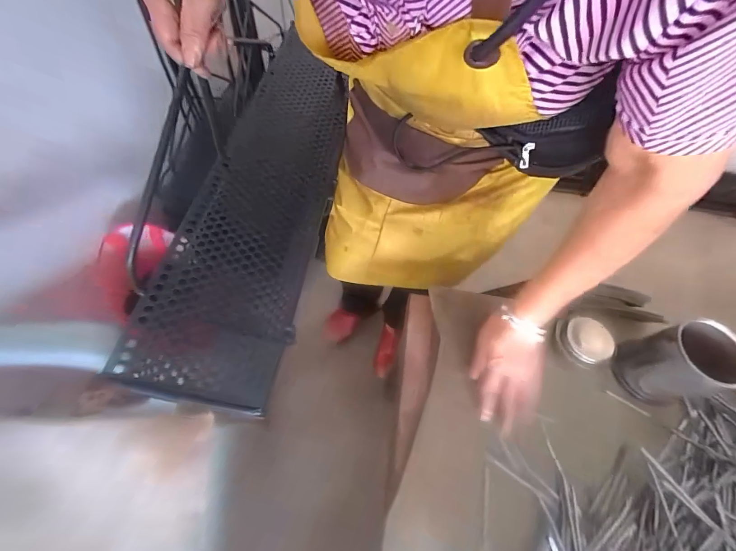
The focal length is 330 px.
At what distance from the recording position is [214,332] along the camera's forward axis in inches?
13.58

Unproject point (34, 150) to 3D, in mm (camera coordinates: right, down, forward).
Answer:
(-519, -195, 510)

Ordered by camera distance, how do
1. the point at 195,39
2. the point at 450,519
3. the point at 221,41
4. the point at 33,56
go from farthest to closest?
the point at 33,56
the point at 450,519
the point at 221,41
the point at 195,39

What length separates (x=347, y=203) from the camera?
53.8 centimetres

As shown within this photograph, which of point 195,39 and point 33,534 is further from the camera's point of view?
point 33,534

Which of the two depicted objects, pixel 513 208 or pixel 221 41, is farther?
pixel 513 208

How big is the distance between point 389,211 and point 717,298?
1.60 m

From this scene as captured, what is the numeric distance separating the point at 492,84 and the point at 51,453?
0.67 metres

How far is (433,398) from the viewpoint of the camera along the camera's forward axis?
43.3cm

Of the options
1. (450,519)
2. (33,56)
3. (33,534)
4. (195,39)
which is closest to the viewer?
(195,39)

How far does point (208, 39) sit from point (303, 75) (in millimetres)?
237

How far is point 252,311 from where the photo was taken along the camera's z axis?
1.216ft

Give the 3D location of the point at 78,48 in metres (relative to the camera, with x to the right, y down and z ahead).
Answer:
(-0.671, -0.526, 0.757)

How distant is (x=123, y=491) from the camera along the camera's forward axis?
1.501 feet

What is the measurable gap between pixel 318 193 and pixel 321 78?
0.727 feet

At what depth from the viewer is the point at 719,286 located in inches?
51.94

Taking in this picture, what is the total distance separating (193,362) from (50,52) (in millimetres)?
796

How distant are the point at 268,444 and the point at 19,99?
0.72m

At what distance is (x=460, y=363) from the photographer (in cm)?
45.5

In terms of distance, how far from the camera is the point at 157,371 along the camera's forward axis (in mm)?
318

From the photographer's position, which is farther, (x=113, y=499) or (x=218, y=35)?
(x=113, y=499)

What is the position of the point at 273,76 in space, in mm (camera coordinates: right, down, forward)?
(-146, -307, 505)

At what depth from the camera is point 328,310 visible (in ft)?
2.93
